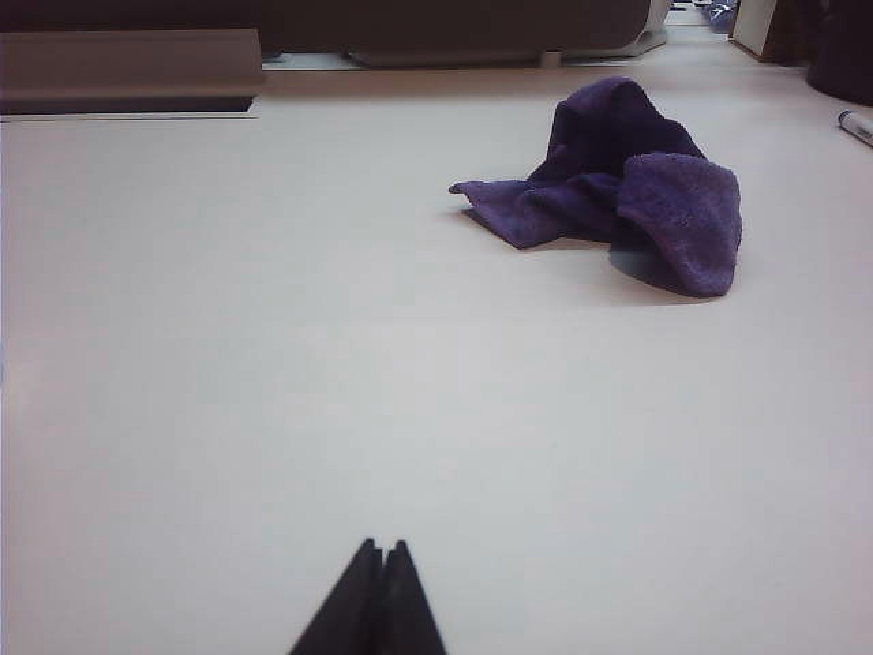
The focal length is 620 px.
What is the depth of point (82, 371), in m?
0.308
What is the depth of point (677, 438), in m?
0.272
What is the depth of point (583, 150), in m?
0.433
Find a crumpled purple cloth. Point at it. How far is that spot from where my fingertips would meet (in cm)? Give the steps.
Where the fingertips would meet: at (386, 567), depth ≈ 9.6 cm
Crumpled purple cloth: at (621, 183), depth ≈ 38.8 cm
Forward = object depth - fingertip depth = 38.8 - 9.6 = 29.2 cm
Right of the fingertips ≈ 11.9 cm
Down from the fingertips ≈ -12.6 cm
Distance = sqrt(forward^2 + right^2 + down^2) = sqrt(29.2^2 + 11.9^2 + (-12.6)^2) = 34.0 cm
